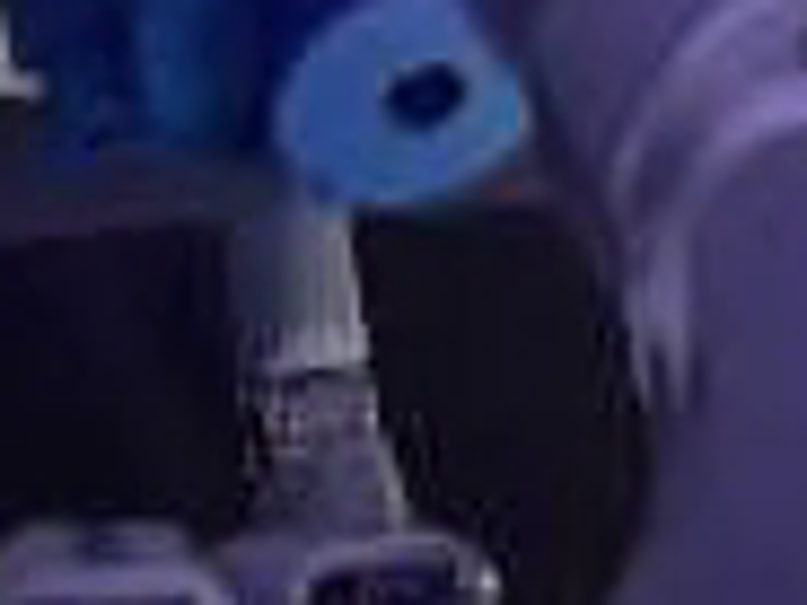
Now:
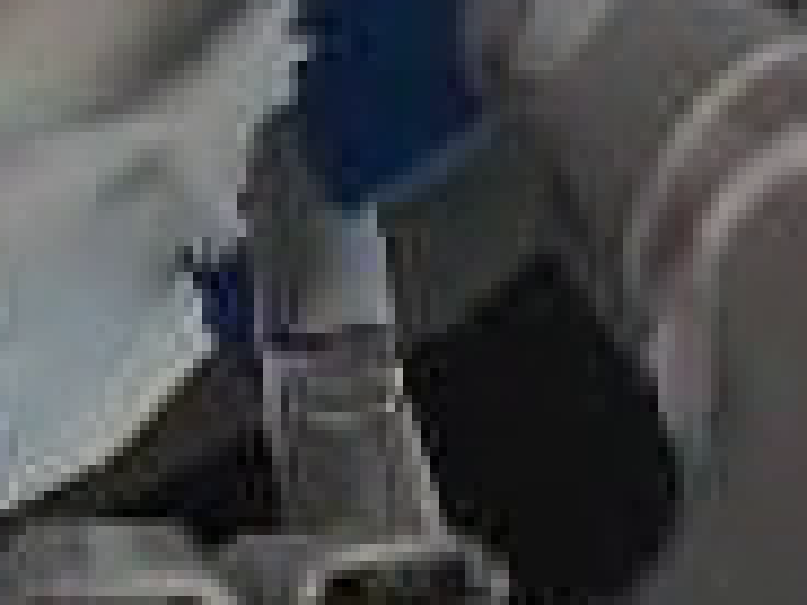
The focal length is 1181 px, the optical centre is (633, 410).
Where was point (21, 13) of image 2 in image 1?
out of view
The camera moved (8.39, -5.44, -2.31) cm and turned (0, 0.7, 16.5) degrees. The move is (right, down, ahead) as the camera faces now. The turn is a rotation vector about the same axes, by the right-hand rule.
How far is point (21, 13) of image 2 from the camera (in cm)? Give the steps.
In image 1: out of view, so can't triangulate
Depth ≈ 10.3 cm
